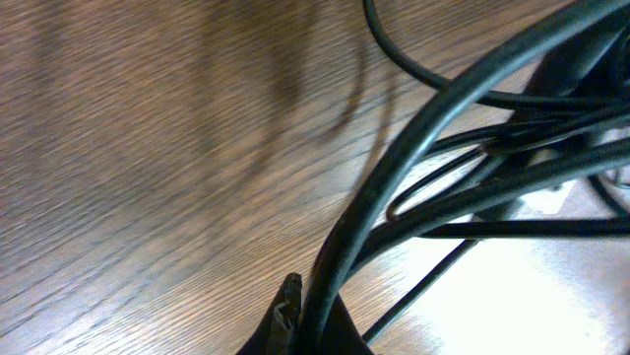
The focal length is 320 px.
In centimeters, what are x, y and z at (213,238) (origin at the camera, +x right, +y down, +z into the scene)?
(-4.0, 2.3, 12.5)

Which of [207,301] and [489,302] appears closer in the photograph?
[207,301]

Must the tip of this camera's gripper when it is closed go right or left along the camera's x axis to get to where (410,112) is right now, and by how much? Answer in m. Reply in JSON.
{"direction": "right", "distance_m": 0.042}

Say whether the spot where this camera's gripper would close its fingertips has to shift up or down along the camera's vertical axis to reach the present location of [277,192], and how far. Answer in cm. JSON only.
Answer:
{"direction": "up", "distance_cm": 2.8}

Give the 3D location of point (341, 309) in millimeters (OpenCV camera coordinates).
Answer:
(6, 30, 72)

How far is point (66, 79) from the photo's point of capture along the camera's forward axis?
9.4 cm

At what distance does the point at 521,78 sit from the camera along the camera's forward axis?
151mm

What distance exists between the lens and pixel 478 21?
0.446 ft

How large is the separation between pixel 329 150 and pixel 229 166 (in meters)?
0.040

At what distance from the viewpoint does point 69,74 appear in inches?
3.71

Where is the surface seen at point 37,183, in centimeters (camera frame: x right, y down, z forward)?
(-8.8, 0.2, 10.0)

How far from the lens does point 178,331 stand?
0.436ft

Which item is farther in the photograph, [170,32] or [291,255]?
[291,255]

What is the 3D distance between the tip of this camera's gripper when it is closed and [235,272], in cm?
5.0

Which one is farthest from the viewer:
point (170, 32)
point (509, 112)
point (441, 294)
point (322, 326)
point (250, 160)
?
point (441, 294)

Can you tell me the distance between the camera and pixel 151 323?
0.128 metres

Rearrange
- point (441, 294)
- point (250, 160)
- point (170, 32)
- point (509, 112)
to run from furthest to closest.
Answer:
point (441, 294) → point (509, 112) → point (250, 160) → point (170, 32)

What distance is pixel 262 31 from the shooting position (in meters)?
0.109

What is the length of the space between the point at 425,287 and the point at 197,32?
0.163m

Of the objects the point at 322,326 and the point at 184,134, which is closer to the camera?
the point at 322,326

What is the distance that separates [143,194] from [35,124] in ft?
0.119

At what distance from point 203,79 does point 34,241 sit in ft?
0.253

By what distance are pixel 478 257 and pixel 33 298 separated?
206 millimetres

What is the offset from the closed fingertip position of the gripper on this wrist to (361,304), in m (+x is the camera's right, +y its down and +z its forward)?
(0.025, 0.031, 0.069)

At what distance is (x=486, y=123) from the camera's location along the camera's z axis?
0.154 m

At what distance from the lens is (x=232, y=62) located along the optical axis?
109 millimetres

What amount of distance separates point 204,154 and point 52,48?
0.169 ft
